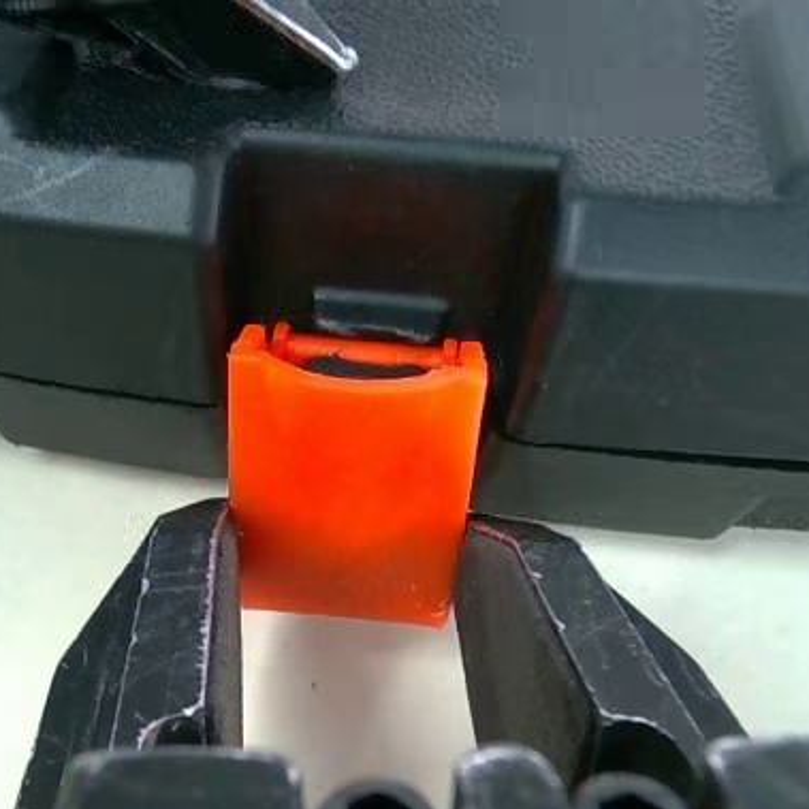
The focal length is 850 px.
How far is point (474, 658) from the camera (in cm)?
9.6
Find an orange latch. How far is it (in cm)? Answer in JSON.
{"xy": [353, 436], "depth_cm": 9.0}
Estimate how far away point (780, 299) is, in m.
0.08
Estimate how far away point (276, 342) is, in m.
0.10
